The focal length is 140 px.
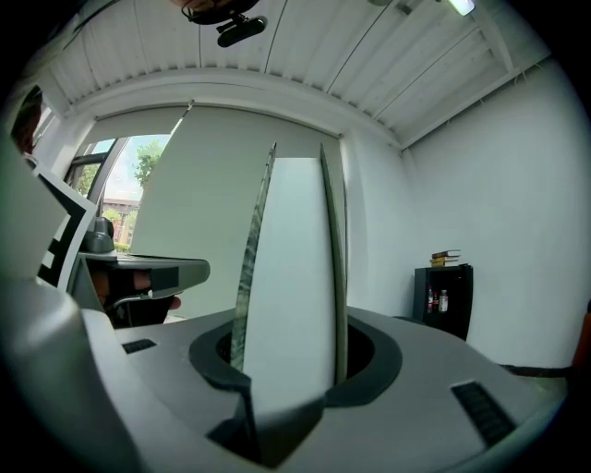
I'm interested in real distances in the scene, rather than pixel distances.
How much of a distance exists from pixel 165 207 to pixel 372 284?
1.71 m

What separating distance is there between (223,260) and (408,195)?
2.17m

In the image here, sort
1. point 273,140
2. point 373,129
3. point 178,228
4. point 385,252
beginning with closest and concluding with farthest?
point 178,228 < point 385,252 < point 273,140 < point 373,129

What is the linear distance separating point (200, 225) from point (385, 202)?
5.402ft

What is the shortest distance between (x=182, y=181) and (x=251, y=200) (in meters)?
0.60

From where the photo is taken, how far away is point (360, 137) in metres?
1.37

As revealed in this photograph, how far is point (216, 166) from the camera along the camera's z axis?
1.01 metres

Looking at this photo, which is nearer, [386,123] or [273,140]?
[273,140]

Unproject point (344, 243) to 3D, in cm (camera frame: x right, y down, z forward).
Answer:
(46.8, 8.3, 124.0)

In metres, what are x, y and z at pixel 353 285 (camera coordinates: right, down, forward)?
(0.509, 0.436, 1.109)

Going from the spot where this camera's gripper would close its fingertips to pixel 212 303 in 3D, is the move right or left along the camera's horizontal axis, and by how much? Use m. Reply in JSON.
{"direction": "left", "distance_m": 0.546}

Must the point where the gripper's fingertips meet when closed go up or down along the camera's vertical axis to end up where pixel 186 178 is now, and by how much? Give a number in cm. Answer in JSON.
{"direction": "up", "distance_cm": 50.1}

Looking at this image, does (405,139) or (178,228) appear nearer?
(178,228)

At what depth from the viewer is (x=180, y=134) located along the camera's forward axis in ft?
3.09

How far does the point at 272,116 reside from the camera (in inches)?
51.41

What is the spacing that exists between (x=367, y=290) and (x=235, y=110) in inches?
86.57

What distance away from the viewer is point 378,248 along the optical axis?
3.512 feet

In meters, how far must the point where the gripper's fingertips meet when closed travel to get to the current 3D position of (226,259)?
0.94

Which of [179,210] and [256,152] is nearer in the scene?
[179,210]

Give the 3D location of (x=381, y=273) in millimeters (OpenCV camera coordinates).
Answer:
(737, 332, 1036)

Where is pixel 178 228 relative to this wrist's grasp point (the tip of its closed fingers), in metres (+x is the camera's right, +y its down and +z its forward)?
(-0.826, -0.095, 0.729)

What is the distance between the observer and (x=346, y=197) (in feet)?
4.44

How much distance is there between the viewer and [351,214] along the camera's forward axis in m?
1.26

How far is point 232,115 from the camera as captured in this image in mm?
1151

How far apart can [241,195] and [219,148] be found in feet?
1.75

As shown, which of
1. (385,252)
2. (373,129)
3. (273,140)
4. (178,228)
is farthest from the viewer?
(373,129)

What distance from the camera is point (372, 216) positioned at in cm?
111.8
